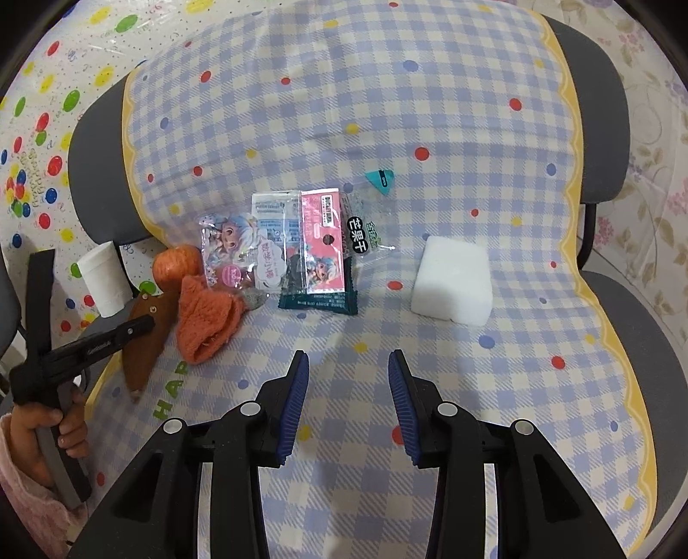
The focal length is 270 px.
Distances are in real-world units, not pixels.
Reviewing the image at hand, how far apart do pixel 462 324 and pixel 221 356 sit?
0.700ft

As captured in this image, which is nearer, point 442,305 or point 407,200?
point 442,305

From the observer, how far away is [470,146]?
222 mm

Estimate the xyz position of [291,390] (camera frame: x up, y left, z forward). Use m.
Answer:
(-0.035, 0.020, 0.089)

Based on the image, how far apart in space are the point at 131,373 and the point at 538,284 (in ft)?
1.455

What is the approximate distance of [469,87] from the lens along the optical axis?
0.187m

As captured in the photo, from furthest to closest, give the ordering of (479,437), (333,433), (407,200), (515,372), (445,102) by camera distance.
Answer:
(407,200), (445,102), (515,372), (333,433), (479,437)

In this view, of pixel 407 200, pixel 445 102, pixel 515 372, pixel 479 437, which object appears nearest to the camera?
pixel 479 437

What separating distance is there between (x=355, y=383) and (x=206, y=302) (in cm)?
15.4

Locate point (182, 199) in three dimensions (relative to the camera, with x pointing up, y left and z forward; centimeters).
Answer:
(11.6, 20.3, 26.8)

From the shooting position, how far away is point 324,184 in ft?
0.889

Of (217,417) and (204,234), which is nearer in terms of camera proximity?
(217,417)

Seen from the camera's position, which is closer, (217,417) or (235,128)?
(217,417)

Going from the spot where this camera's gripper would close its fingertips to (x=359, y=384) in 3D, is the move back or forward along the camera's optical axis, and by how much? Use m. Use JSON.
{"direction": "forward", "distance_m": 0.049}

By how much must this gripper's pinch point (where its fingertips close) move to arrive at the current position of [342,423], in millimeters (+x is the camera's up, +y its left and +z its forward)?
(-47, 4, 27)

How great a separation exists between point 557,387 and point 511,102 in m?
0.277

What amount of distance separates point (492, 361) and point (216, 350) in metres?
0.237

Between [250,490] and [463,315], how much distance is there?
208mm

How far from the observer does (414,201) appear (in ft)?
0.893

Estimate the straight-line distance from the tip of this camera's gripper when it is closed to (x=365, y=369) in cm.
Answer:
6.2

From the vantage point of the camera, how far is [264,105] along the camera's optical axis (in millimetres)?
210

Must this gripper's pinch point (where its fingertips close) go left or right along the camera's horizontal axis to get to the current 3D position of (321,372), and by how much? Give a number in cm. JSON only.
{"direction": "left", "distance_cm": 2.0}

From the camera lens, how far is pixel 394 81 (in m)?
0.197

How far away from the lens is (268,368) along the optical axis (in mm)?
199

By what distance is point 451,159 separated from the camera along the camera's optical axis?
0.771 ft

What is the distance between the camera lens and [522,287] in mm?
244

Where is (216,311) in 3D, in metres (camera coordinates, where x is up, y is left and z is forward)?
(-0.016, 0.117, 0.216)
